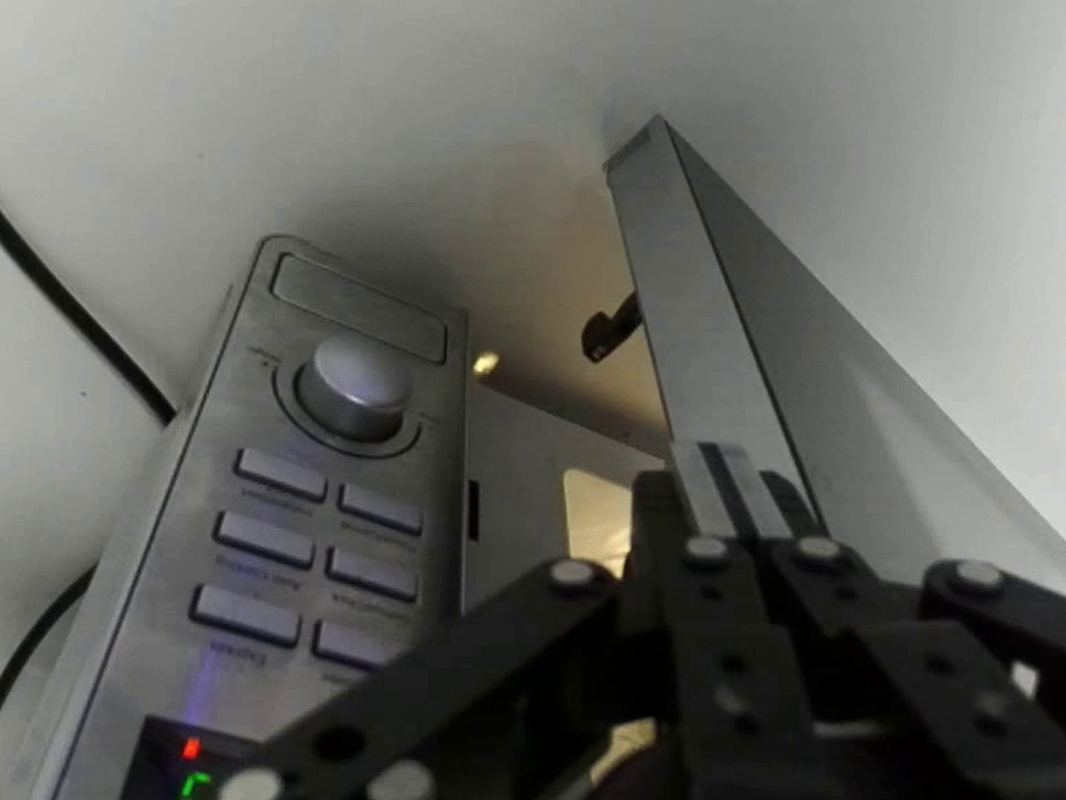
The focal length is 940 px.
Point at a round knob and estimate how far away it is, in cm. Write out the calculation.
Position in the image: (351, 384)
Endpoints: (310, 361), (402, 417)
Span in the image = sqrt((402 - 310)^2 + (417 - 361)^2) = 108 px
Real span: about 3.0 cm
Distance from the camera = focal length * real span / span in the image = 940 * 3.0 / 108 = 26.1 cm
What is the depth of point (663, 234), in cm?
25.8
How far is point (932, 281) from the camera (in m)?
0.35
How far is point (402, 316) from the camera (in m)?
0.31
